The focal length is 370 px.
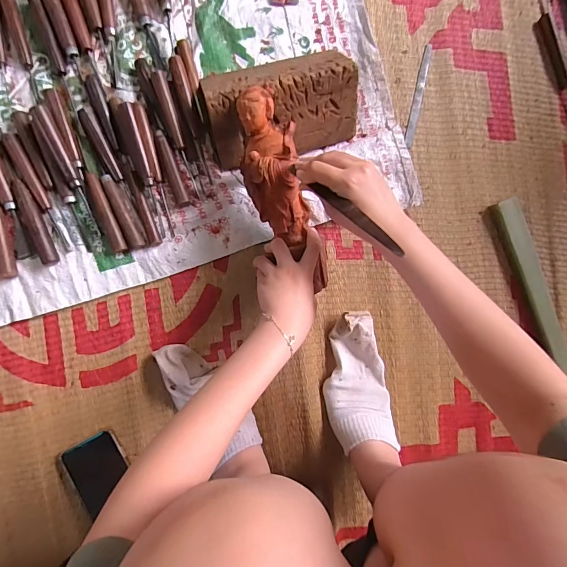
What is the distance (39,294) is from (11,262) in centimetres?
5.5

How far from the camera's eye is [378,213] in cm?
37.6

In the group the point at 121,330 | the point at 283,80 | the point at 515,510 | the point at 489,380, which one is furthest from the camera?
the point at 121,330

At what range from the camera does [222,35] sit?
1.743 ft

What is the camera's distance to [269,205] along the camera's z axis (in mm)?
476

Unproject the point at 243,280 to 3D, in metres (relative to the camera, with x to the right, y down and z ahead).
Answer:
(-0.060, -0.004, 0.553)

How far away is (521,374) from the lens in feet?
1.041

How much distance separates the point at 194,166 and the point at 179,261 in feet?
0.456

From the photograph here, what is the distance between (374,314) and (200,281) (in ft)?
0.890

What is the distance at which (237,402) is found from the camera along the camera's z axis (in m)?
0.357

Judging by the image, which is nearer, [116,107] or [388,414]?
[116,107]

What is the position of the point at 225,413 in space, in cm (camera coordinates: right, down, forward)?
(-5.4, 12.2, 34.6)

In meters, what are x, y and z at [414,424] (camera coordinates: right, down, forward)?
(0.211, 0.227, 0.594)

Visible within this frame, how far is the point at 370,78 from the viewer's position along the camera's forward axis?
0.549 meters

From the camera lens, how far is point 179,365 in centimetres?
51.2

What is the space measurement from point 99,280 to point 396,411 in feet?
1.603

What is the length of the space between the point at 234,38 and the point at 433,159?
1.144 ft

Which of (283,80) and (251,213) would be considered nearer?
(283,80)

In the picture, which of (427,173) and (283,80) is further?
(427,173)

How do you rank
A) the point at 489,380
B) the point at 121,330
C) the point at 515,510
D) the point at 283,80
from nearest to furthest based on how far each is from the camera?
the point at 515,510 < the point at 489,380 < the point at 283,80 < the point at 121,330

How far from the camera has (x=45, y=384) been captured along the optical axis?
0.518 metres

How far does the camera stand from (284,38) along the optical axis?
1.781ft

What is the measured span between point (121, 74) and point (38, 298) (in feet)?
1.088
